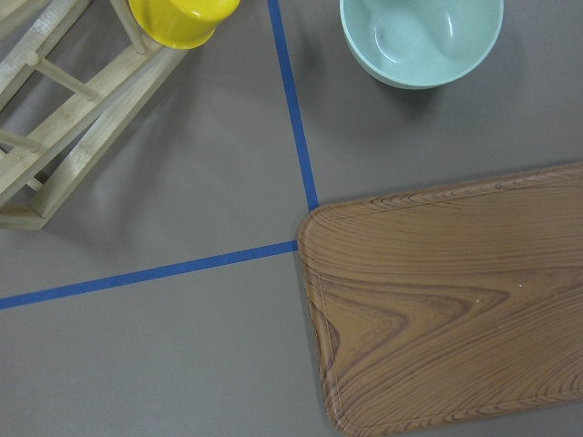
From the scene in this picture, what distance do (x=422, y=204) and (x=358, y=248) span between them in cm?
7.1

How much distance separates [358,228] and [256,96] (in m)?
0.159

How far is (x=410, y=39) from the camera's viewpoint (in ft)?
1.312

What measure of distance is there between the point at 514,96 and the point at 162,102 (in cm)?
33.5

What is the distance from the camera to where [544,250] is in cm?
39.1

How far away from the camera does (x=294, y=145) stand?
0.404 meters

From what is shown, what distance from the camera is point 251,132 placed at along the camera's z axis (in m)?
0.405

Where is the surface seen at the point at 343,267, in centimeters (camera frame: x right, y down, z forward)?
(4.8, 4.3, 39.1)

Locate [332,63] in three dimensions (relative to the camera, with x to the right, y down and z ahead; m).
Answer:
(0.038, -0.151, 0.406)

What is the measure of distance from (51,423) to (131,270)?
0.164 metres

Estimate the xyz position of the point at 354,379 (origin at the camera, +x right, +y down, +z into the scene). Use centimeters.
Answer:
(5.8, 14.5, 38.8)

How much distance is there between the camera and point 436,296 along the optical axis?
1.279 feet

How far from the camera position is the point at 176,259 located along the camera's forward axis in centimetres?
40.3

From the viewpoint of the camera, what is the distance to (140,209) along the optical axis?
0.404 meters

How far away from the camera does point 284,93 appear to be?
1.330 ft

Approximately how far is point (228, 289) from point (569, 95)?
373 mm

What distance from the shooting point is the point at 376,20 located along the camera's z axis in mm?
399

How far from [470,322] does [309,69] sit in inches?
11.06
